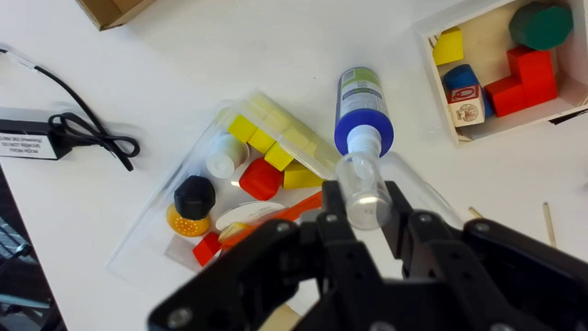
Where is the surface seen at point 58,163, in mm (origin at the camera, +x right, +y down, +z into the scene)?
(-377, -5, 533)

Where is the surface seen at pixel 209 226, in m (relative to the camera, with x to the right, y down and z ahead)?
(-0.139, 0.094, 0.533)

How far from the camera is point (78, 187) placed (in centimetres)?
55.3

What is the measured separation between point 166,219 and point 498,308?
0.525 m

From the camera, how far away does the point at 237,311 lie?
0.278ft

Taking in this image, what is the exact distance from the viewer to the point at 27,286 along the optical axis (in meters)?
2.063

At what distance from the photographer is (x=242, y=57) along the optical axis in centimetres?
40.7

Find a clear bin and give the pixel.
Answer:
[138, 238]

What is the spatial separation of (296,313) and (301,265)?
0.556 metres

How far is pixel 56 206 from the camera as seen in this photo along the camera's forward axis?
0.584m

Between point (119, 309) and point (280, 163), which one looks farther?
point (119, 309)

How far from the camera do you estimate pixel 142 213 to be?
564mm

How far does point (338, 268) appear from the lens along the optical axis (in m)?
0.092

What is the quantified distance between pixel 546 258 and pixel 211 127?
0.409 m

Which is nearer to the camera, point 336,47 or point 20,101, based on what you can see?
point 336,47

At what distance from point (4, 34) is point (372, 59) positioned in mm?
465

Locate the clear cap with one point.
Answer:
(366, 184)

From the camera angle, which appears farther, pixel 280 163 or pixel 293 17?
pixel 280 163

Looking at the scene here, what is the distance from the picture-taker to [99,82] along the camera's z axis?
449 millimetres
